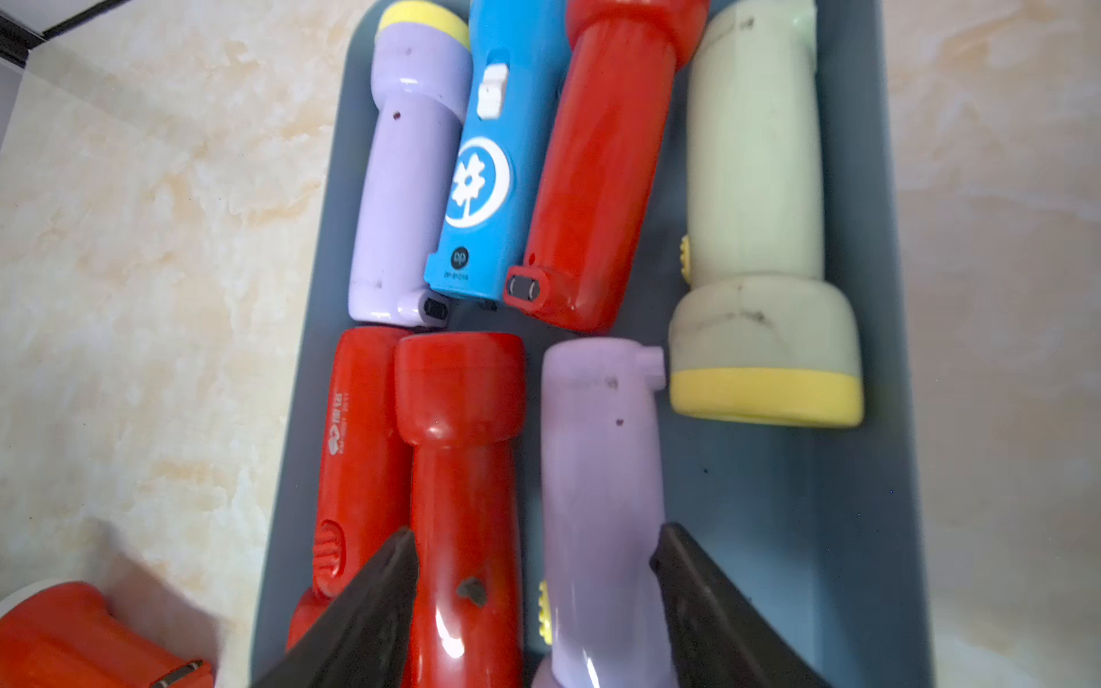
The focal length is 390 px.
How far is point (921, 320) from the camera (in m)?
0.118
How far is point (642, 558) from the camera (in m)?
0.100
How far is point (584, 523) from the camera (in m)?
0.103
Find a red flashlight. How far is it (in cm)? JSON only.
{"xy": [460, 374], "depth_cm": 12.3}
